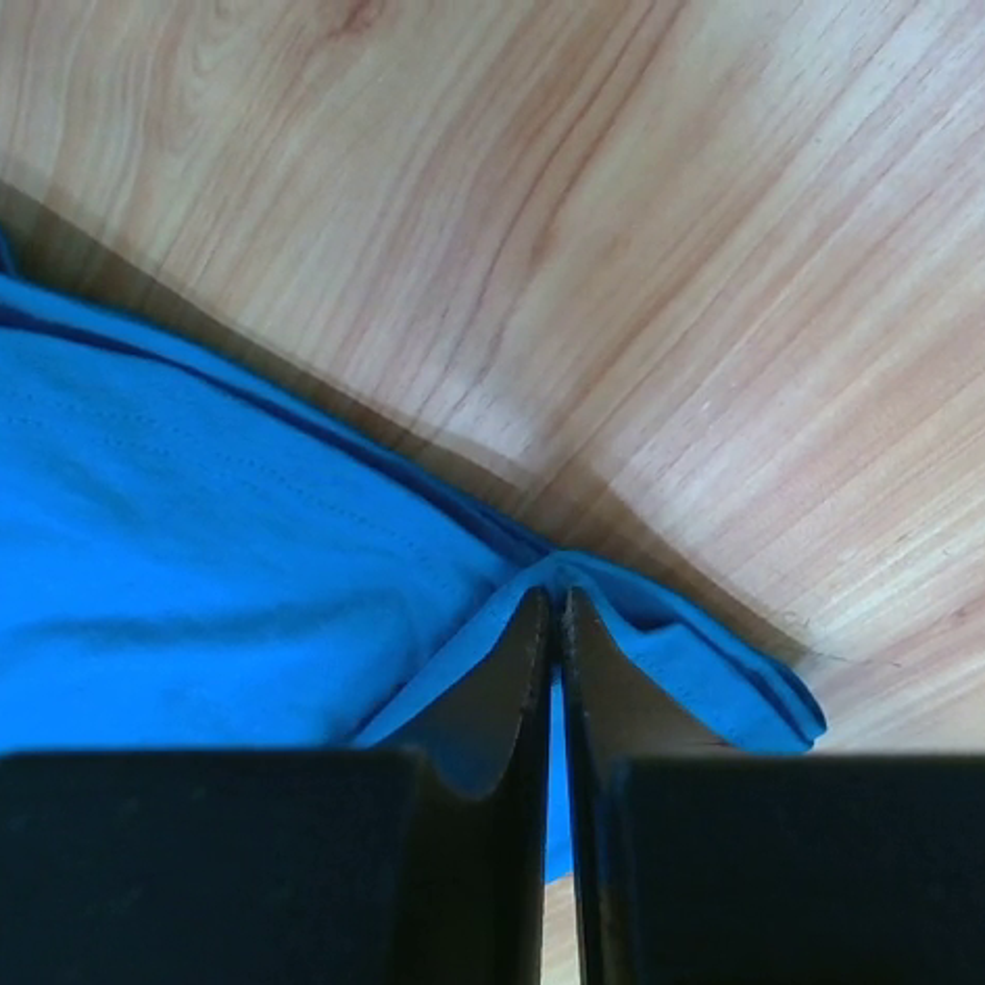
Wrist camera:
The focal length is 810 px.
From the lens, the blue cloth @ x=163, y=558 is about 176 mm away.
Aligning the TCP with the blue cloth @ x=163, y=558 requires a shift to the left.
